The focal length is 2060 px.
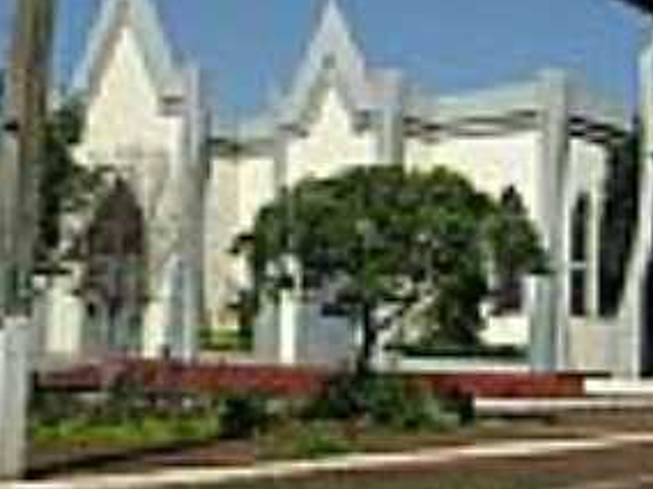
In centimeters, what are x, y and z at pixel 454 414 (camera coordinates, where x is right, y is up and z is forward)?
(180, -241, 2923)

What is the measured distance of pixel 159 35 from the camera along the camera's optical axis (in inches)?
2556

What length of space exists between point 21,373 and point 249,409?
29.4ft

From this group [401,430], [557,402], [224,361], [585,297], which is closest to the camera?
[401,430]

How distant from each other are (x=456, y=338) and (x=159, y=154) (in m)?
23.3

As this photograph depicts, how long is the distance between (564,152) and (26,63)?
43927 mm

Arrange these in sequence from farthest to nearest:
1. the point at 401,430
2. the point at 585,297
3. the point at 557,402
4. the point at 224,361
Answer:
the point at 585,297 > the point at 224,361 > the point at 557,402 > the point at 401,430

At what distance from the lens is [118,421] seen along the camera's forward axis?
25109 millimetres

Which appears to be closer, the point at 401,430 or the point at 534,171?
the point at 401,430

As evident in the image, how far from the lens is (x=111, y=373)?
115ft

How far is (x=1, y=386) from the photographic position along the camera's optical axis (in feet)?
57.7

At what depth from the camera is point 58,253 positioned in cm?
4227

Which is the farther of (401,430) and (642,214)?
(642,214)

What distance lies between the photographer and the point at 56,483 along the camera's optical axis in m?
17.6

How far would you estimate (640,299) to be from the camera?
59028 millimetres

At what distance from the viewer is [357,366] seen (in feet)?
101

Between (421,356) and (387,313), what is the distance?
22442 mm

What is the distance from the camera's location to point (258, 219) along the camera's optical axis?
34044 millimetres

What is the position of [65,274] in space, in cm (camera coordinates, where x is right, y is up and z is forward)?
(-561, -64, 4424)

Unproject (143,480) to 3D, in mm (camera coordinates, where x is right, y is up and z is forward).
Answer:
(-1628, -2109, 18345)

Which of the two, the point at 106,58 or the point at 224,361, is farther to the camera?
the point at 106,58

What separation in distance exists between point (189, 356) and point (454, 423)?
2949 cm

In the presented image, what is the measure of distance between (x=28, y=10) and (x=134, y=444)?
715 cm
